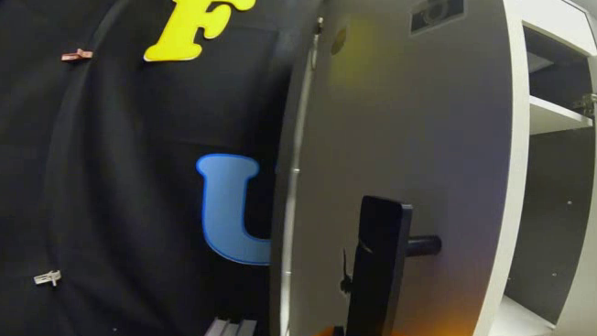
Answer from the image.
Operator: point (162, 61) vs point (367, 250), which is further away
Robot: point (162, 61)
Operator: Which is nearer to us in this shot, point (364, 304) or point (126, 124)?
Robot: point (364, 304)
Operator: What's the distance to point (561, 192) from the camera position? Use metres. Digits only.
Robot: 0.383
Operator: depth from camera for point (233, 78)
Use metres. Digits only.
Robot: 0.702
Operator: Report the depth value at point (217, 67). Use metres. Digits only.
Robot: 0.701
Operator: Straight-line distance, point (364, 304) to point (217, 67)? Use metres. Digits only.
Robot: 0.737
